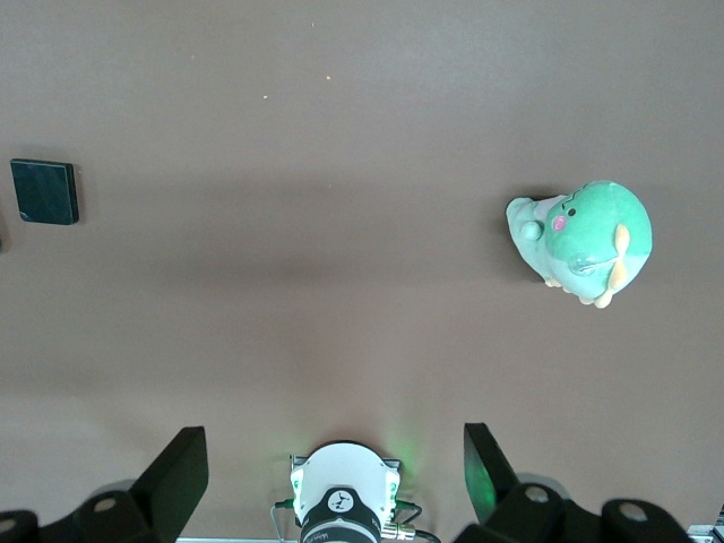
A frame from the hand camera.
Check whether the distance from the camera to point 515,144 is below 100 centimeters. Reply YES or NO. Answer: YES
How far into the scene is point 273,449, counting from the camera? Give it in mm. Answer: 751 millimeters
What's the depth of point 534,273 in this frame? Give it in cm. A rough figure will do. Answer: 63 centimeters
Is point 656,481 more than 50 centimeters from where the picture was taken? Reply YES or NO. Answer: YES
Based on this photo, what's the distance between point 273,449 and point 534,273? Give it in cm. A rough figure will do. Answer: 52 centimeters
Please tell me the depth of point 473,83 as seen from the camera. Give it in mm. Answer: 543 millimeters
